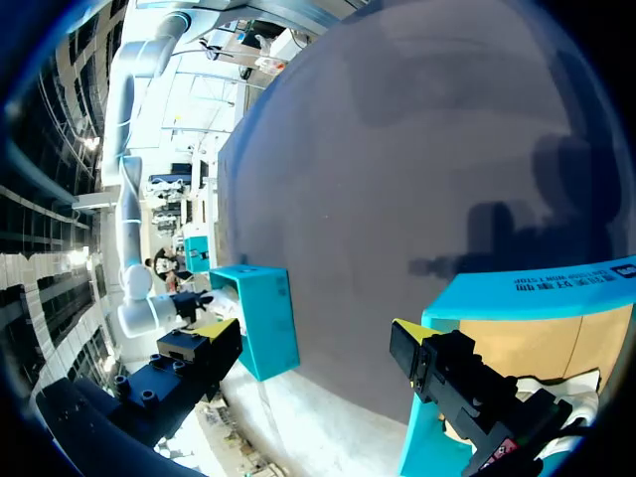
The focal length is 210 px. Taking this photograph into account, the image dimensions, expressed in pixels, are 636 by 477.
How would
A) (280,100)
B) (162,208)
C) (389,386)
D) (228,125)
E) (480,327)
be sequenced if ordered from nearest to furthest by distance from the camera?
1. (480,327)
2. (389,386)
3. (280,100)
4. (228,125)
5. (162,208)

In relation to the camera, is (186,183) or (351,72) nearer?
(351,72)

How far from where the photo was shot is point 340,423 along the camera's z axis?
1595 mm

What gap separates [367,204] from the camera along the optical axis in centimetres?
34.8

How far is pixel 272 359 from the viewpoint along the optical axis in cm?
49.9

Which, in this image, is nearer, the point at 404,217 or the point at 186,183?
the point at 404,217

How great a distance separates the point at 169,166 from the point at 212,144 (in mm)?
1492

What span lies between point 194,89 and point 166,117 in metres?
0.873

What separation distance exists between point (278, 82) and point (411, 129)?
51.7 cm

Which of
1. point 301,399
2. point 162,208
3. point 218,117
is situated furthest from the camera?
point 162,208

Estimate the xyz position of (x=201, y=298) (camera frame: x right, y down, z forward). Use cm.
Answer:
(-38.3, 18.4, 60.8)

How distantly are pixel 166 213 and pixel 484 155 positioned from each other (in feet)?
21.377

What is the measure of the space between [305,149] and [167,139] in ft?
15.261

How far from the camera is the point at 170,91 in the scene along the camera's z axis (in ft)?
4.091

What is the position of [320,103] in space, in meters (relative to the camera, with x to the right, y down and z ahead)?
(0.009, -0.321, 0.407)

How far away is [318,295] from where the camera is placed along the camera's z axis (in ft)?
1.520

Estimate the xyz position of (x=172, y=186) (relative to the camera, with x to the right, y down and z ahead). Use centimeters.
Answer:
(-279.1, -110.6, 327.6)

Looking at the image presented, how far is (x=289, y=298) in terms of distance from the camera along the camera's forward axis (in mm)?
550

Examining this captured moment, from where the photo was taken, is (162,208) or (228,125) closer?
(228,125)

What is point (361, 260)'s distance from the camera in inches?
14.50

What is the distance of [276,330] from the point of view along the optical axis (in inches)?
20.32

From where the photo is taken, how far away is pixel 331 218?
416mm

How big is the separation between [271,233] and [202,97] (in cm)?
328.5
